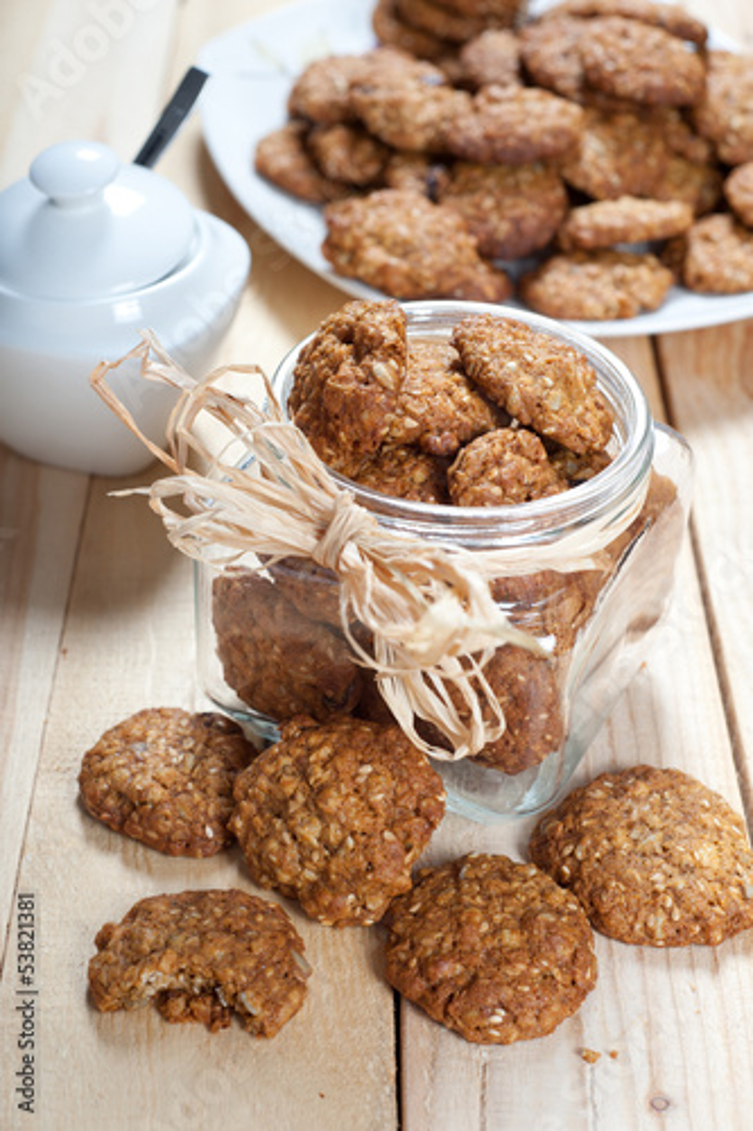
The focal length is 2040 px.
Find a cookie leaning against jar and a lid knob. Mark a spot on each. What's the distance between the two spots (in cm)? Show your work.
Cookie leaning against jar: pixel (338, 817), depth: about 58.1 cm
Lid knob: pixel (73, 173), depth: about 68.0 cm
Difference in the image plane: about 22.2 cm
Depth difference = 68.0 - 58.1 = 9.9 cm
Total distance = sqrt(difference in the image plane^2 + depth difference^2) = sqrt(22.2^2 + 9.9^2) = 24.3 cm
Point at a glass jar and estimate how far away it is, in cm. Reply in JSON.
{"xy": [559, 609], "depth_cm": 59.3}
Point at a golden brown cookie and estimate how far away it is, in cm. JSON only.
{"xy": [202, 962], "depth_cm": 57.0}
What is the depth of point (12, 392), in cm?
71.7
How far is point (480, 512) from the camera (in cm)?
56.5
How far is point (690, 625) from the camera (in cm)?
71.4
